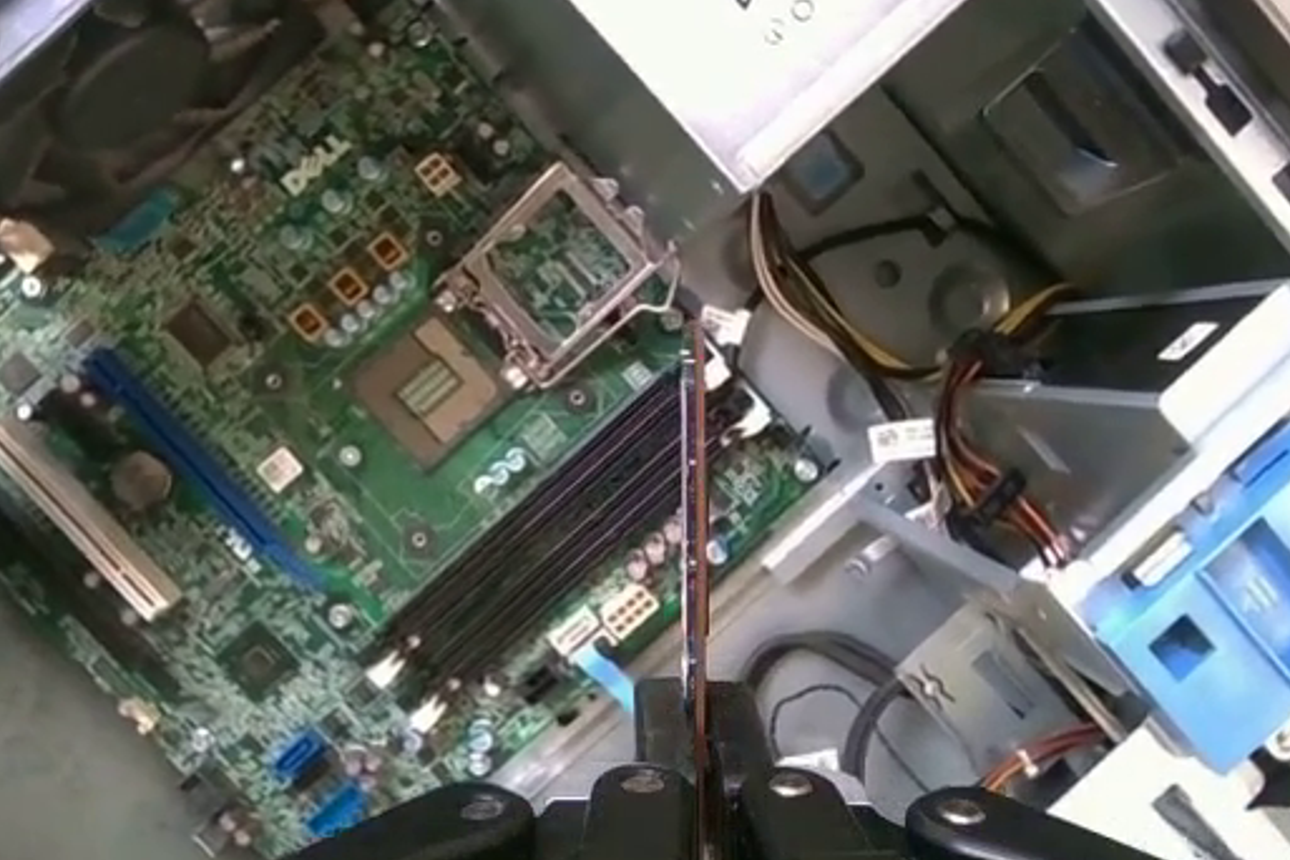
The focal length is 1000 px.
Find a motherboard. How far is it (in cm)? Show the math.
Location: (313, 456)
Opposite edges: (92, 674), (627, 213)
Size in the image = sqrt((627 - 92)^2 + (674 - 213)^2) = 706 px
Real size ≈ 24.8 cm
Depth = focal length * real size / size in the image = 1000 * 24.8 / 706 = 35.1 cm
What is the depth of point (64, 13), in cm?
20.0
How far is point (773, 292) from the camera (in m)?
0.350
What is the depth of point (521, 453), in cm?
35.1
